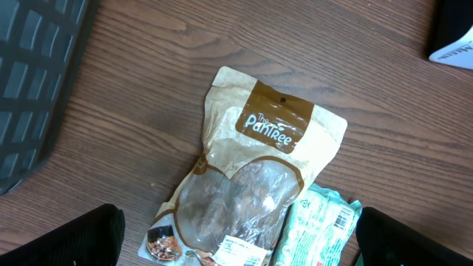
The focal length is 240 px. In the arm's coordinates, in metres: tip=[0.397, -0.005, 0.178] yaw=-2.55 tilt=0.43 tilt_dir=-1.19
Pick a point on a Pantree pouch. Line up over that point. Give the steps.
Pantree pouch: pixel (271, 135)
Where the gripper would land: (222, 161)
Gap right in the picture ≈ 0.052 m
Gap up in the picture ≈ 0.027 m
Picture right, in the arm's axes = (cos(yaw), sin(yaw)) = (cos(-2.55), sin(-2.55)) = (-0.830, -0.558)
Picture up, in the arm's axes = (-sin(yaw), cos(yaw)) = (0.558, -0.830)
Move = gap right × picture right + gap up × picture up = 0.052 × (-0.830, -0.558) + 0.027 × (0.558, -0.830) = (-0.028, -0.051) m
Goal = tip + move = (0.397, -0.005) + (-0.028, -0.051) = (0.369, -0.056) m
Length of the move = √((-0.028)² + (-0.051)²) = 0.058 m
Lined up before the move (within 0.02 m)? 0.058 ≥ 0.02, so no
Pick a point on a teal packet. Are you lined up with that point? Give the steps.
Teal packet: pixel (322, 219)
Where the gripper would land: (222, 161)
Gap right in the picture ≈ 0.115 m
Gap up in the picture ≈ -0.068 m
Picture right, in the arm's axes = (cos(yaw), sin(yaw)) = (cos(-2.55), sin(-2.55)) = (-0.830, -0.558)
Picture up, in the arm's axes = (-sin(yaw), cos(yaw)) = (0.558, -0.830)
Move = gap right × picture right + gap up × picture up = 0.115 × (-0.830, -0.558) + (-0.068) × (0.558, -0.830) = (-0.133, -0.008) m
Goal = tip + move = (0.397, -0.005) + (-0.133, -0.008) = (0.264, -0.013) m
Length of the move = √((-0.133)² + (-0.008)²) = 0.133 m
Lined up (within 0.02 m)? 0.133 ≥ 0.02, so no
